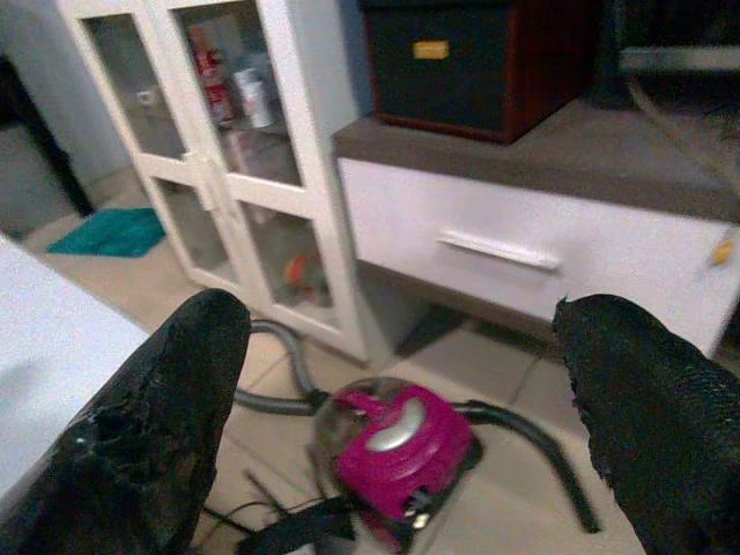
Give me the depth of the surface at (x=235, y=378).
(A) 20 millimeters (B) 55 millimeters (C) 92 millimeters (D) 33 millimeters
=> C
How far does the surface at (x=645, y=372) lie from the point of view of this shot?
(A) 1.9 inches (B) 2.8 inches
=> B
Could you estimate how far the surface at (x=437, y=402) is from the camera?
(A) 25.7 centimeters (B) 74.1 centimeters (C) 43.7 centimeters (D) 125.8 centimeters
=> B
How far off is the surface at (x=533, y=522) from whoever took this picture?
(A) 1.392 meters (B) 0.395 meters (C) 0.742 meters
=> C
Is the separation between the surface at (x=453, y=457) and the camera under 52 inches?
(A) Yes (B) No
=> A
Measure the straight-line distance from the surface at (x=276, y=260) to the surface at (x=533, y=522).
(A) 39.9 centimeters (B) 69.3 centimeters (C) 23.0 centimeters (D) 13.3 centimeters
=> B
